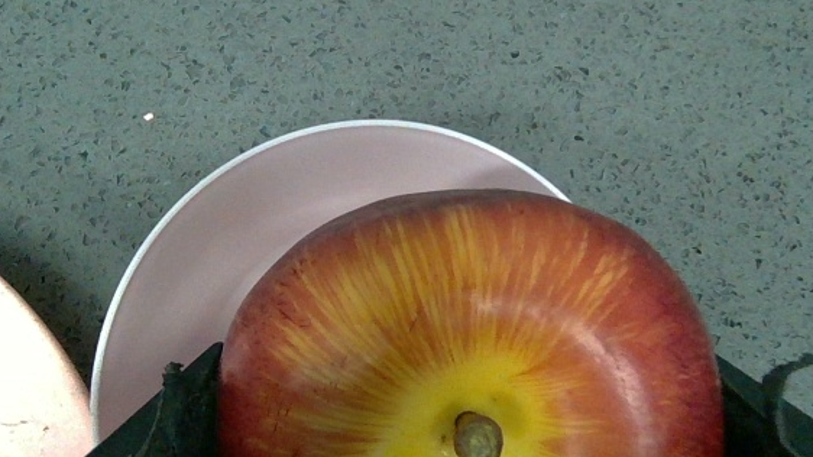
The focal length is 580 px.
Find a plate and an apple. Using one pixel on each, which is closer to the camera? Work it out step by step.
Plate: pixel (158, 330), depth ≈ 13.0 cm
Apple: pixel (470, 404), depth ≈ 7.2 cm
Depths: 7.2 < 13.0
Answer: apple
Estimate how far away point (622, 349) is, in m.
0.071
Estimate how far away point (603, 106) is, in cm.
19.5
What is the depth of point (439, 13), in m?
0.199
